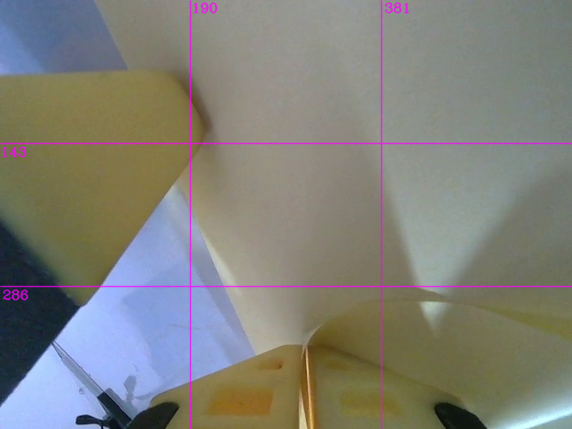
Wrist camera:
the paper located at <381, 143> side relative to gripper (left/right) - Right.
